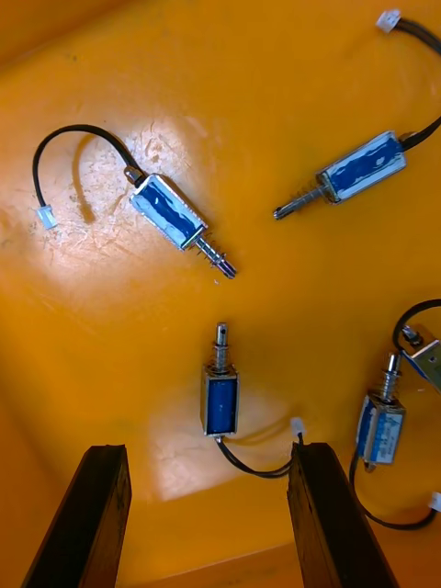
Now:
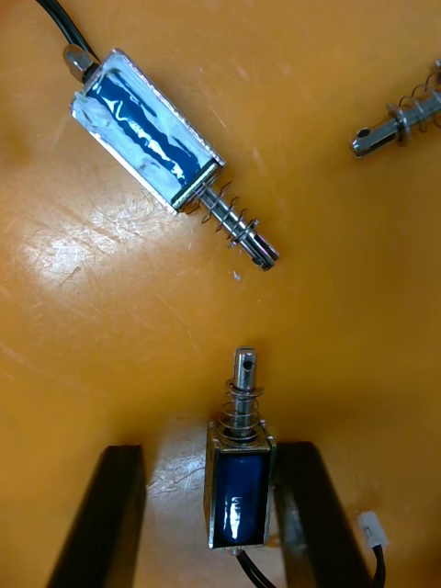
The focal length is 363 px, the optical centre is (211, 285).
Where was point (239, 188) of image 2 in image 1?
[215, 235]
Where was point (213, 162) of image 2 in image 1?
[202, 226]
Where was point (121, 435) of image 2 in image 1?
[150, 376]
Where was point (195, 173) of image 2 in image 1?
[193, 231]
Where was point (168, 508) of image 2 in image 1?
[178, 421]
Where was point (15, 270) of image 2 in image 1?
[89, 280]
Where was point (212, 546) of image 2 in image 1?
[206, 433]
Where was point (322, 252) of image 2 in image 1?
[262, 268]
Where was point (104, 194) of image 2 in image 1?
[141, 238]
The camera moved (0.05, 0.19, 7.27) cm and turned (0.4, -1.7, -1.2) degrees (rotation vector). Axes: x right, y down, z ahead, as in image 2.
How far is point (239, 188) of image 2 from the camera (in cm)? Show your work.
Match in image 1: (215, 235)
Lens distortion: small
Without the rotation = (215, 235) rotated by (-0.4, 1.7, 1.2) degrees = (227, 238)
Shift in y = 238 - 188 = 50 px
Pixels from centre = 238 - 285 = -47 px
Depth = (focal length × move down - pixels from centre × move ahead) / shift = (363 × 0.19 - (-47) × 7.27) / 50 = (68.97 - (-341.69)) / 50 = 410.66 / 50 = 8.2 cm
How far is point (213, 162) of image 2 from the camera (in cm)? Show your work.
Match in image 1: (202, 226)
Lens distortion: small
Without the rotation = (202, 226) rotated by (-0.4, 1.7, 1.2) degrees = (214, 229)
Shift in y = 229 - 162 = 67 px
Pixels from centre = 229 - 285 = -56 px
Depth = (focal length × move down - pixels from centre × move ahead) / shift = (363 × 0.19 - (-56) × 7.27) / 67 = (68.97 - (-407.12)) / 67 = 476.09 / 67 = 7.1 cm
